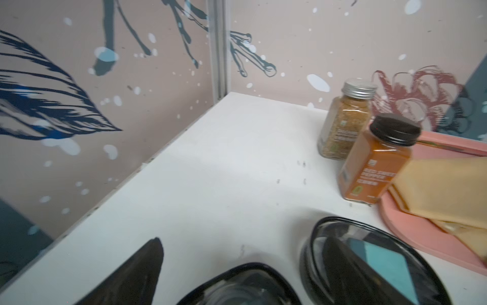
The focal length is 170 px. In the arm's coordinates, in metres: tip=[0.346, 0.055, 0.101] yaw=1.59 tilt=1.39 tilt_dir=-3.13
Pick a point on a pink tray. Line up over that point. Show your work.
Pink tray: at (411, 228)
Where the gripper would land: (239, 287)
Error right in the picture ≈ 0.205 m
Error up in the picture ≈ 0.063 m
Picture right, in the arm's axes = (cos(yaw), sin(yaw)) = (cos(1.59), sin(1.59)) = (-0.019, 1.000)
Picture up, in the arm's axes = (-sin(yaw), cos(yaw)) = (-1.000, -0.019)
Move = error right · picture right + error up · picture up = 0.205 · (-0.019, 1.000) + 0.063 · (-1.000, -0.019) = (-0.067, 0.204) m
Target = tip + move = (0.346, 0.055) + (-0.067, 0.204) = (0.279, 0.259) m
Length of the move = √((-0.067)² + 0.204²) = 0.215 m
Lined up before the move (within 0.02 m)? 0.215 ≥ 0.02, so no
